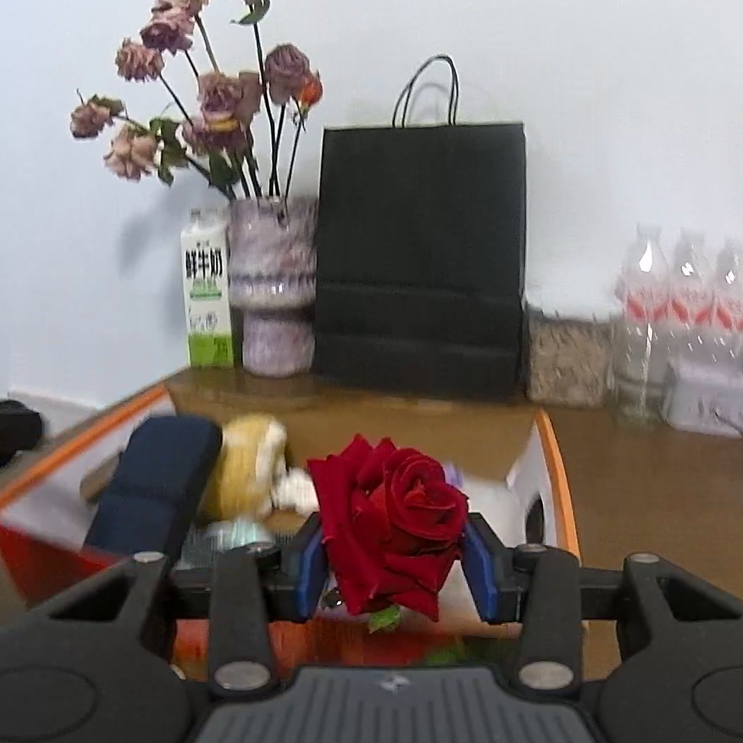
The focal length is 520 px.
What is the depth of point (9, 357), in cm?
105.2
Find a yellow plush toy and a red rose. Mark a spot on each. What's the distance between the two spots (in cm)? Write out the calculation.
Yellow plush toy: pixel (251, 463), depth ≈ 35.1 cm
Red rose: pixel (394, 519), depth ≈ 12.4 cm
Difference across the image ≈ 10.3 cm
Depth difference = 35.1 − 12.4 = 22.7 cm
Distance = √(difference across the image² + depth difference²) = √(10.3² + 22.7²) = 24.9 cm
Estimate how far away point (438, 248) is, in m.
0.577
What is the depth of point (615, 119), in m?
0.553
